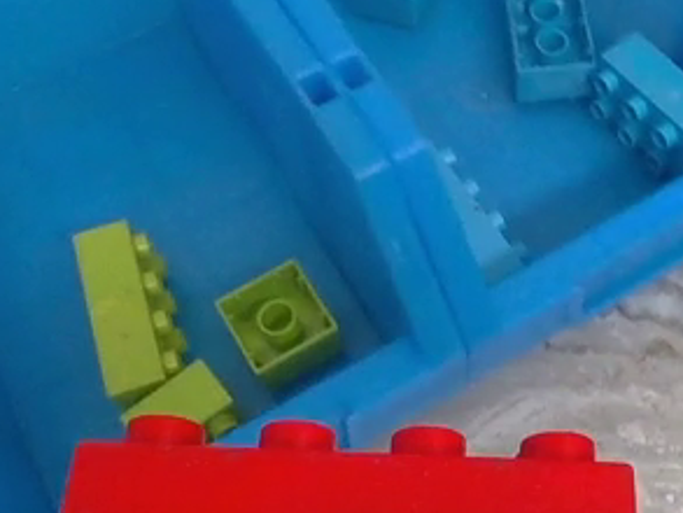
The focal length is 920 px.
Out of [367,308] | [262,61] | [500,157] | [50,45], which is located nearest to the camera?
[262,61]

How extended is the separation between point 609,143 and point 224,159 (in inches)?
6.11

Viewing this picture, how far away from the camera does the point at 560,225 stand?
1.139 ft

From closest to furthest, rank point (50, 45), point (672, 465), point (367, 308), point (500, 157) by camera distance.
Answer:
point (672, 465)
point (367, 308)
point (500, 157)
point (50, 45)

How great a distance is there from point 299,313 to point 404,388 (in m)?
0.067

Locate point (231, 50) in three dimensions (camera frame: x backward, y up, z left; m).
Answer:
(-0.330, 0.071, 0.036)

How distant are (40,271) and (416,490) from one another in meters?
0.298

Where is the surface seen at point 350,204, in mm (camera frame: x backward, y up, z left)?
(-263, 15, -3)

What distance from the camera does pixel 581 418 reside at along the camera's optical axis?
313 mm

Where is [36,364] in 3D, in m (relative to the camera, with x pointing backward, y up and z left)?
(-0.352, -0.040, 0.110)

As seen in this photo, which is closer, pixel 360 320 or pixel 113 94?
pixel 360 320

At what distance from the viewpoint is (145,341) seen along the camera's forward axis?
1.026 ft

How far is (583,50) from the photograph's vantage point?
1.193 feet

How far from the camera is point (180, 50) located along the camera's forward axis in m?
0.414

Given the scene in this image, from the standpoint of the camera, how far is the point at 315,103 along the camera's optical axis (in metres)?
0.266

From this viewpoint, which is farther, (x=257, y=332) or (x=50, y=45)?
(x=50, y=45)

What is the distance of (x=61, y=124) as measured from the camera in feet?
1.326

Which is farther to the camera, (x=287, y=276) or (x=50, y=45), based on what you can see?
(x=50, y=45)

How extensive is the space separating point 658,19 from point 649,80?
28 mm

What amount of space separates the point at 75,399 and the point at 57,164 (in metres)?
0.105

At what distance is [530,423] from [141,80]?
8.71 inches

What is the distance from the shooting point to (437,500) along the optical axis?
99 mm

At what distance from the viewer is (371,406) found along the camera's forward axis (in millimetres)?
270
